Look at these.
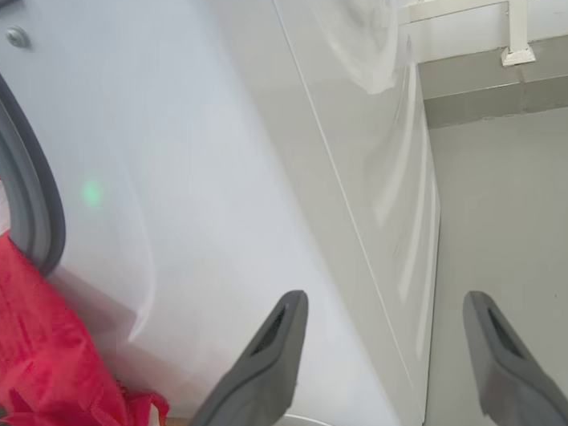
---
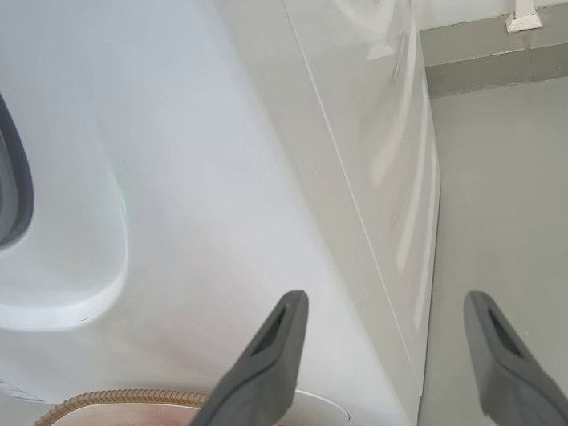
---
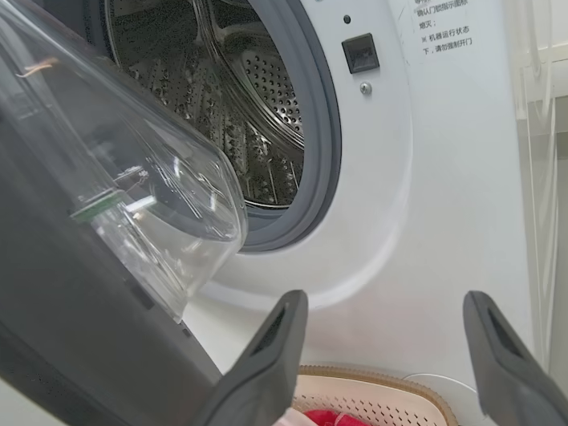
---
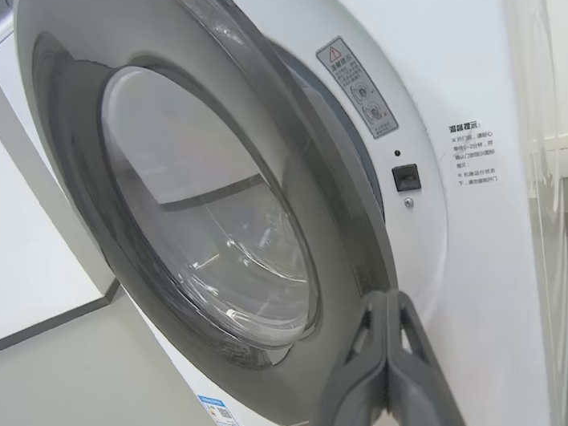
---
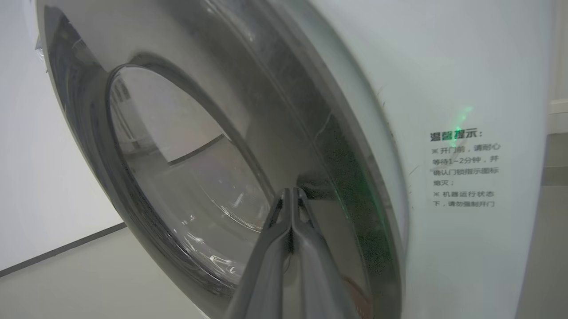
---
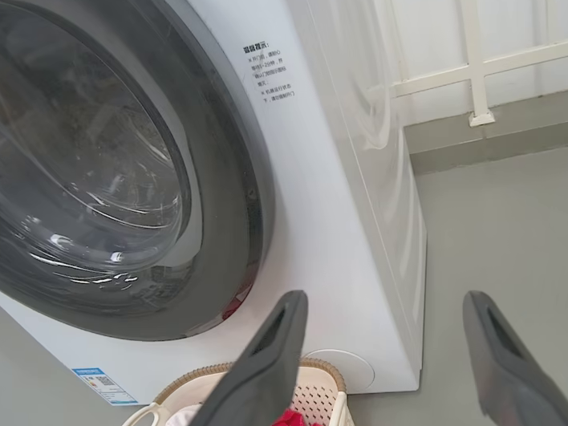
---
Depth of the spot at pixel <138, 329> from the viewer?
0.575 metres

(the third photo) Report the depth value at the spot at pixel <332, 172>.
0.369 metres

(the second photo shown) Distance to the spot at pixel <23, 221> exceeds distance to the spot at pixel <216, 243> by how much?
0.087 metres

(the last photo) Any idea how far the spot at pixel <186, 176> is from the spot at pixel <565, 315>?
0.629 metres

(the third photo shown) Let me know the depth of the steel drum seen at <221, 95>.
0.851 metres

